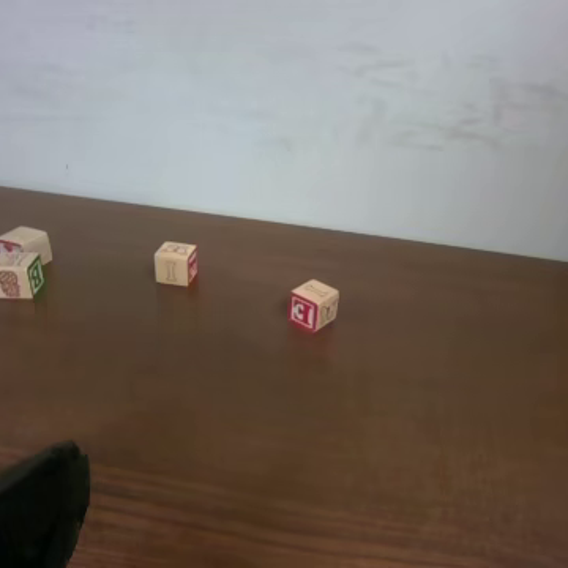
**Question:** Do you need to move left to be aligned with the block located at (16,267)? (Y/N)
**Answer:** Y

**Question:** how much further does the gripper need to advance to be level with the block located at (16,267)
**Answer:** Something like 31.0 cm.

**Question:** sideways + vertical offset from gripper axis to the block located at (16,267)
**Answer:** Move 26.1 cm left and 9.0 cm down.

